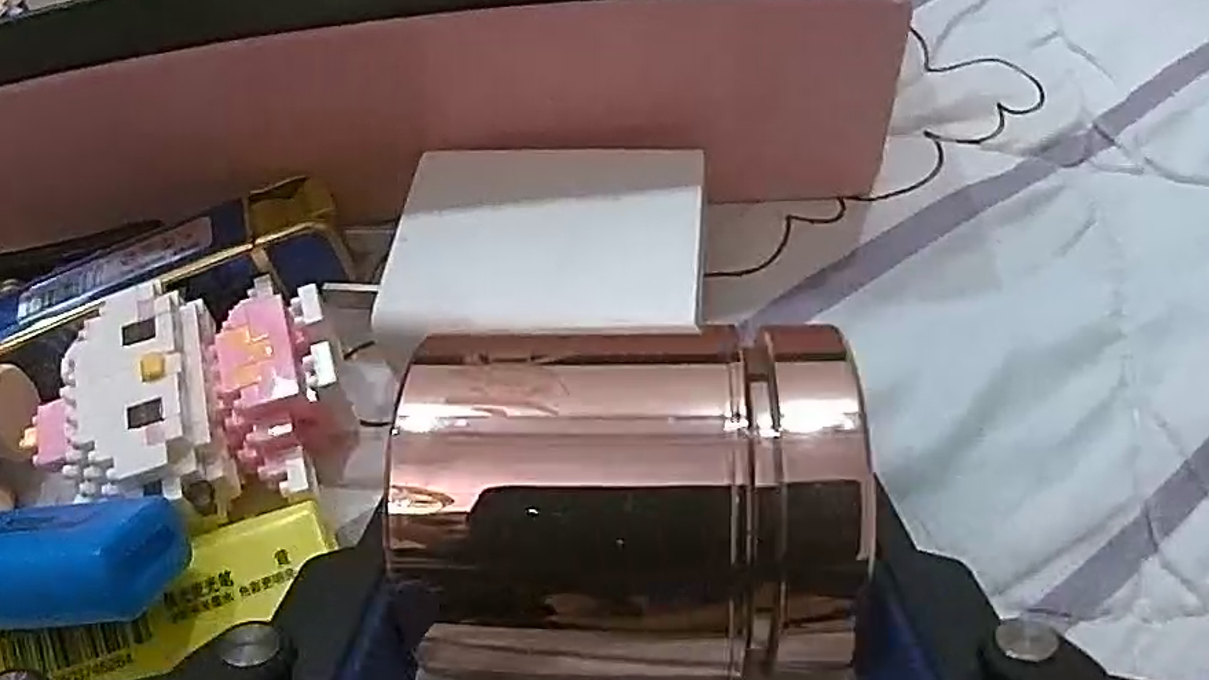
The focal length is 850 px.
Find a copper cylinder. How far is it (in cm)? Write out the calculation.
Position in the image: (596, 504)
Endpoints: (385, 508), (872, 500)
Size in the image = √((872 - 385)² + (508 - 500)²) = 487 px
Real size ≈ 5.3 cm
Depth = focal length × real size / size in the image = 850 × 5.3 / 487 = 9.3 cm
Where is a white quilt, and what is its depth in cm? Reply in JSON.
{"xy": [1146, 343], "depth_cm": 13.3}
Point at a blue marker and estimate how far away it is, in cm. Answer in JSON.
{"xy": [92, 560], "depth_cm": 8.7}
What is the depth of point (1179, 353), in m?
0.131
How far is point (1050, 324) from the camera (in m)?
0.137
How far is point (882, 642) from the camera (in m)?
0.086
